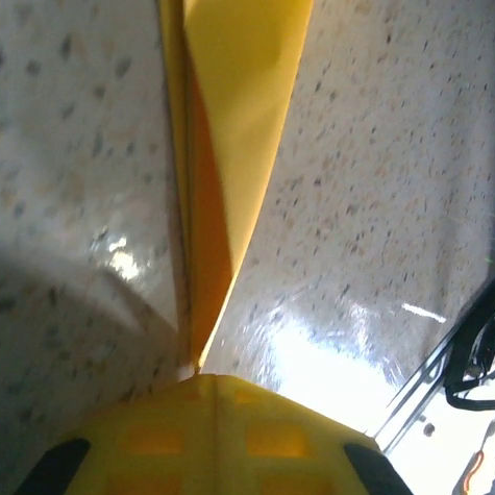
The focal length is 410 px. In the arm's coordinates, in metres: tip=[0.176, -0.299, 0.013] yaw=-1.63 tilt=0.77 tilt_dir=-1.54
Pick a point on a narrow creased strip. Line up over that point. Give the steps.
Narrow creased strip: pixel (241, 104)
Spot straight below the gripper: (203, 390)
Gap right in the image ≈ 0.005 m
Gap up in the image ≈ 0.063 m
Image right, in the arm's axes = (cos(yaw), sin(yaw)) = (cos(-1.63), sin(-1.63)) = (-0.059, -0.998)
Image up, in the arm's axes = (-sin(yaw), cos(yaw)) = (0.998, -0.059)
Move = gap right · image right + gap up · image up = 0.005 · (-0.059, -0.998) + 0.063 · (0.998, -0.059) = (0.063, -0.009) m
New position = tip + move = (0.176, -0.299) + (0.063, -0.009) = (0.239, -0.308) m
Length of the move = √(0.063² + (-0.009)²) = 0.064 m
Lined up before the move (within 0.02 m)? 0.064 ≥ 0.02, so no
